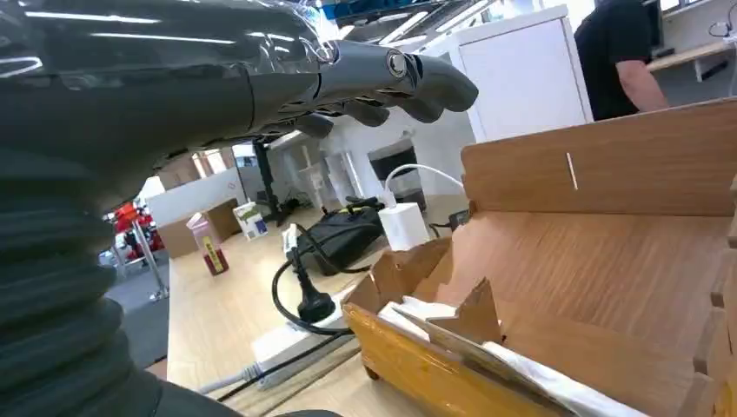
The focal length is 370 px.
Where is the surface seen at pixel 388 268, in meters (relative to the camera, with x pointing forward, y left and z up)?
(0.278, -0.010, -0.044)

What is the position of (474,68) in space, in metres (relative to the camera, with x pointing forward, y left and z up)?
(0.380, -0.102, 0.146)

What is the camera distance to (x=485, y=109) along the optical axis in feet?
1.270

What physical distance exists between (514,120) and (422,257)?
0.210 m

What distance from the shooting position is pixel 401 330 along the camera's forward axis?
205 mm

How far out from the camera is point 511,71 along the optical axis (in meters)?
0.401

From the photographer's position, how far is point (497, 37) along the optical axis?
39.0cm

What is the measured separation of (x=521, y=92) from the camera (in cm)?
41.0

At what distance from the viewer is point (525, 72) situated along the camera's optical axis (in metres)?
0.410

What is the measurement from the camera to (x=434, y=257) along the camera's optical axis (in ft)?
0.980

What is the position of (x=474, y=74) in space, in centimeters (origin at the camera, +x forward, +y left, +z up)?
(38.0, -10.2, 13.9)

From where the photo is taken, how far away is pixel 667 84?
161.2cm

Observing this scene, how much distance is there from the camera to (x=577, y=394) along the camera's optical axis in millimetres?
149
